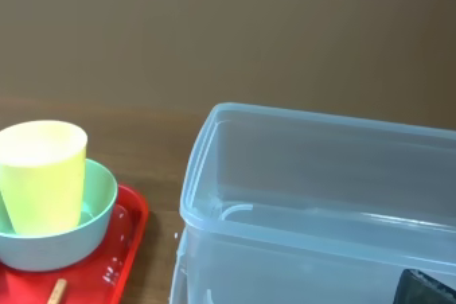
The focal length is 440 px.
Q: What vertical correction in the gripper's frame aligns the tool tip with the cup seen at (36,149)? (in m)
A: The up/down move of the end effector in its own frame that lines it up with the cup seen at (36,149) is 0.084 m down.
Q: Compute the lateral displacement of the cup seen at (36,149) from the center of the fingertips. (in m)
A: About 0.116 m to the left.
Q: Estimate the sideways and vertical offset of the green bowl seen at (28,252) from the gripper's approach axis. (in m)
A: Move the gripper 0.115 m to the left and 0.143 m down.
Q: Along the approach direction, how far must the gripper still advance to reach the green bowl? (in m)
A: 0.179 m more.
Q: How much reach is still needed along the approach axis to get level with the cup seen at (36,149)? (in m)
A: About 0.230 m.
